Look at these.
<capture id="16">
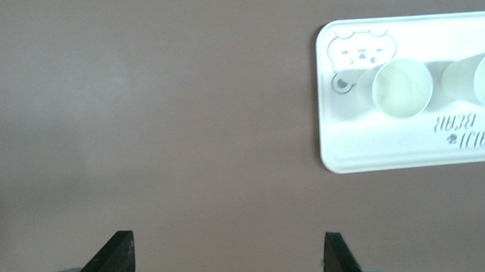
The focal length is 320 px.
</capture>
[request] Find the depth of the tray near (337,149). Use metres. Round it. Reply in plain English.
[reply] The camera's distance to the tray near (337,149) comes out to 0.48 m.
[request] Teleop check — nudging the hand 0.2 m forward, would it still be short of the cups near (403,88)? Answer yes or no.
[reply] Yes
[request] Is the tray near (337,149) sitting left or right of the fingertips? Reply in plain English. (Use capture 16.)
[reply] To center on the tray near (337,149), the arm must translate right.
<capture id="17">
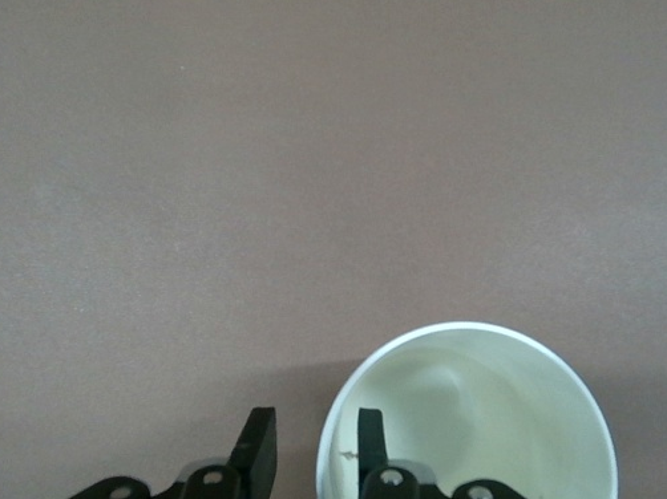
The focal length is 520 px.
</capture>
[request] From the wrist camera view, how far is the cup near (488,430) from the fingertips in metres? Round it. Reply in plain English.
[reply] Distance from the fingertips to the cup near (488,430): 0.07 m.
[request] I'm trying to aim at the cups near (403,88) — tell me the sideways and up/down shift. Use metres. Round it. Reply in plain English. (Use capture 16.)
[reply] In its own frame, the gripper should go toward the cups near (403,88) by 0.23 m to the right and 0.09 m up.
